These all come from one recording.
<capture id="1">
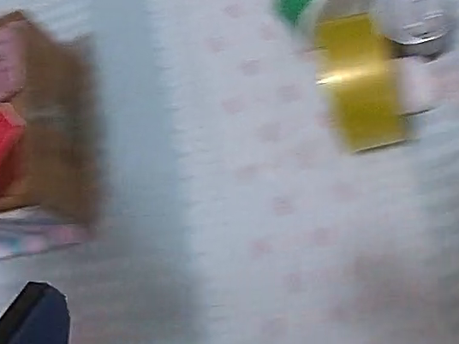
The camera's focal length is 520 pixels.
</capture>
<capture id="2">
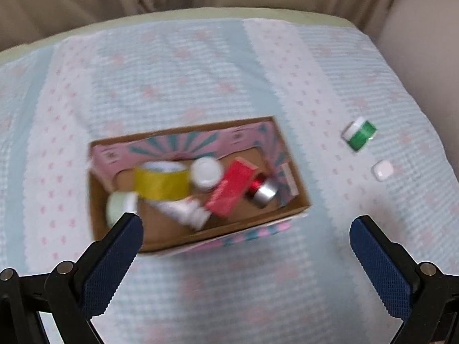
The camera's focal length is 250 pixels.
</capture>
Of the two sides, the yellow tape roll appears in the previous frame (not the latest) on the right.
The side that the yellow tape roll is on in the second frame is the left.
